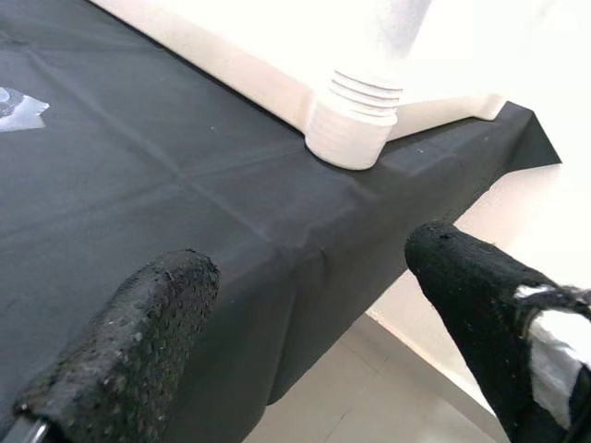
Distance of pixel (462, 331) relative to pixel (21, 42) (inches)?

13.9 in

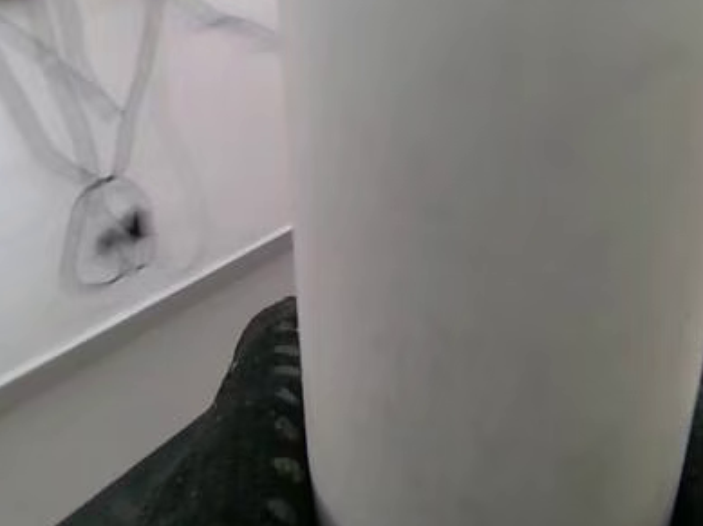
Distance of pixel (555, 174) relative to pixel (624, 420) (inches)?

0.8 in

